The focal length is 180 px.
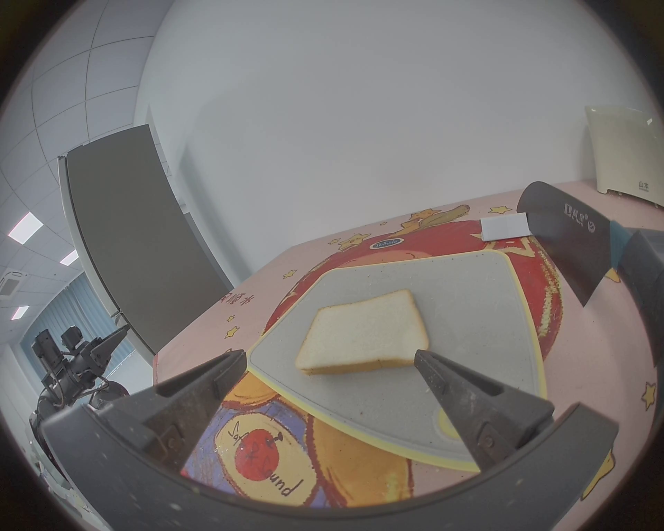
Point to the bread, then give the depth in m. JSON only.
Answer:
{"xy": [363, 331], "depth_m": 0.136}

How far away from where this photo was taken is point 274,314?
0.25 metres

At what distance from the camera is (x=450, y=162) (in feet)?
0.97

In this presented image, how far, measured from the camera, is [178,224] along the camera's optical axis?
633 millimetres

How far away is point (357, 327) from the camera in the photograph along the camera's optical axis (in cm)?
14.2

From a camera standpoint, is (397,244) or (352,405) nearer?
(352,405)

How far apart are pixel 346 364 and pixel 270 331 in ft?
0.42

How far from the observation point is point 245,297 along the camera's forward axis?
382 mm

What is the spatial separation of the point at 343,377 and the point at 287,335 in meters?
0.09

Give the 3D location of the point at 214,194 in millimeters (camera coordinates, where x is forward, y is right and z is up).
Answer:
(733, -561, 343)

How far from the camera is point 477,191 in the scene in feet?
0.97

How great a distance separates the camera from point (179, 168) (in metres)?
0.78

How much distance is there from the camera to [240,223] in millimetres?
742

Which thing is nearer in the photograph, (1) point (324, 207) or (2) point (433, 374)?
(2) point (433, 374)

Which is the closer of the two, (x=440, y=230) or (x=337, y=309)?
(x=337, y=309)

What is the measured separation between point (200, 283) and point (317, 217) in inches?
23.61

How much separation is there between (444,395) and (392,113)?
0.46 m

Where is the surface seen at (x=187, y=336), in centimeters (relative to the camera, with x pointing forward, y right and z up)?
(33.2, -33.3, -16.6)
